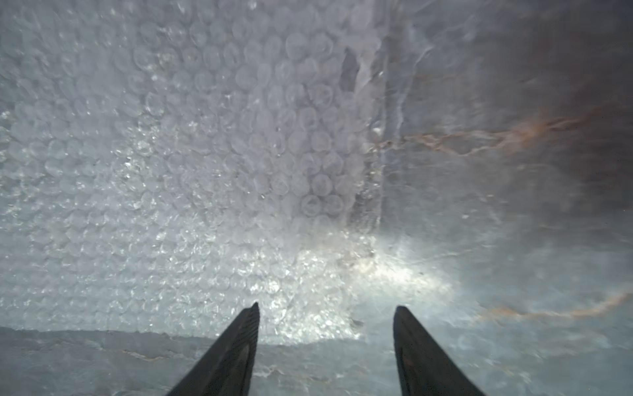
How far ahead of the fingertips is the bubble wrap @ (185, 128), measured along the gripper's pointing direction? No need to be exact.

Around 6 cm forward.

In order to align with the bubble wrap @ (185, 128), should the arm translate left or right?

It's left for the bubble wrap @ (185, 128).

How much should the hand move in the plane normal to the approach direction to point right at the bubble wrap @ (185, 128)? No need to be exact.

Move 7 cm left and 6 cm up.

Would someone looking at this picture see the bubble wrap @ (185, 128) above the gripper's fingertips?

Yes.

